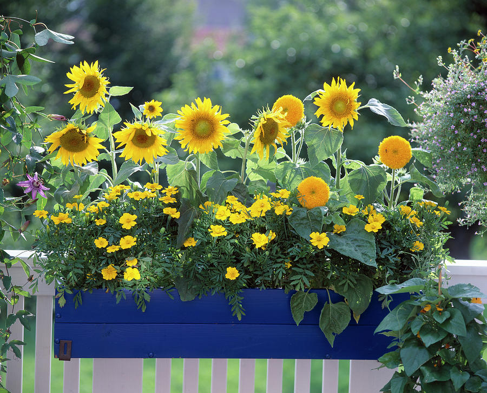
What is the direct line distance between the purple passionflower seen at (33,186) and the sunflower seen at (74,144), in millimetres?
167 mm

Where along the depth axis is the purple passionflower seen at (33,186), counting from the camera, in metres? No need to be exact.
2.02 m

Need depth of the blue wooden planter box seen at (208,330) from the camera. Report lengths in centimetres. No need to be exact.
199 cm

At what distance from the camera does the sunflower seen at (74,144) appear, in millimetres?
1993 mm

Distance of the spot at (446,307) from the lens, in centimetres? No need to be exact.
184 cm

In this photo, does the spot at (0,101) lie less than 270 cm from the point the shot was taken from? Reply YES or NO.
YES

